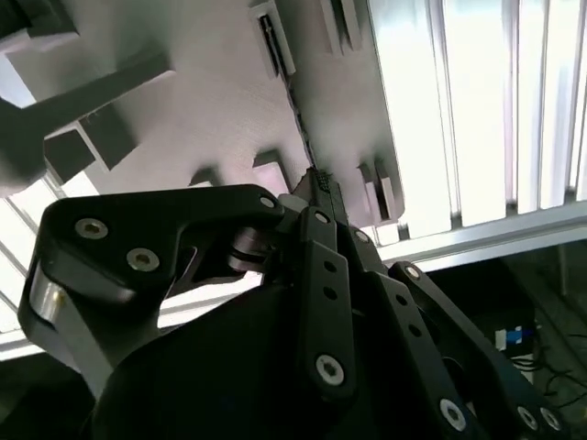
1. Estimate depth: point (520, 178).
25.0 cm
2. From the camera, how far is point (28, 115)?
10.8 cm
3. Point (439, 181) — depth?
25.3 cm
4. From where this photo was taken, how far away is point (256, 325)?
7.7 cm
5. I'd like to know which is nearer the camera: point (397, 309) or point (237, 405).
Point (237, 405)
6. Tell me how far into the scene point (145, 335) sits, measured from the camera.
7.4 cm
